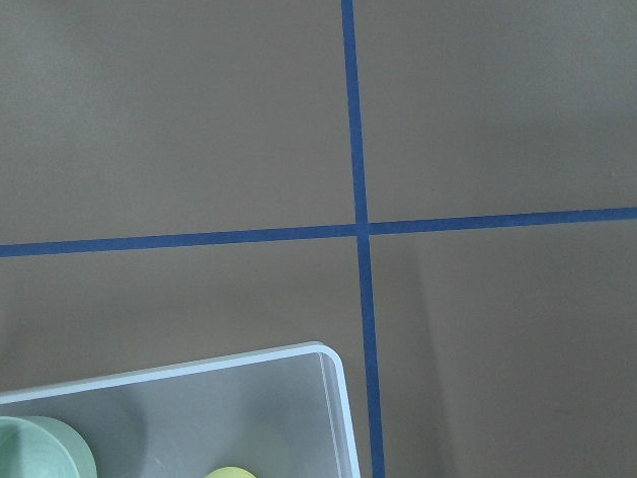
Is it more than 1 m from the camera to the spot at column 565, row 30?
No

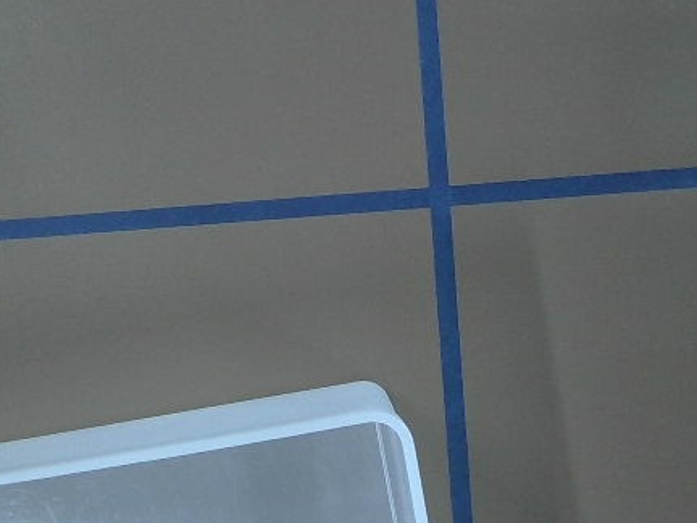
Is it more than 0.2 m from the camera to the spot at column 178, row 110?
Yes

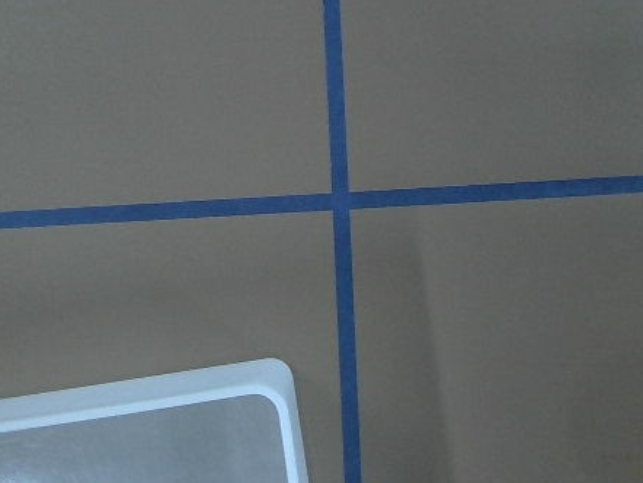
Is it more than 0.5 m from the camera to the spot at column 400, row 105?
No

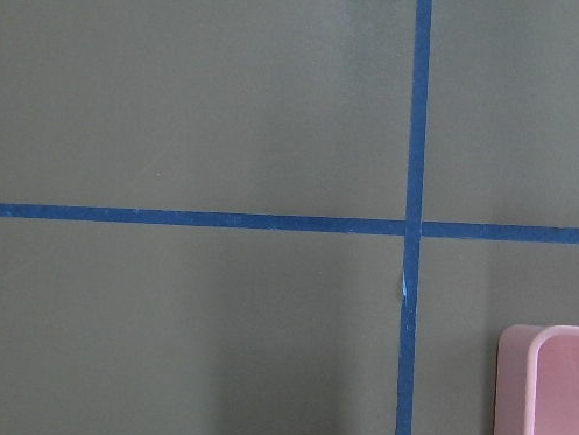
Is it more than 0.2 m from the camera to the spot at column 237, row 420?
Yes

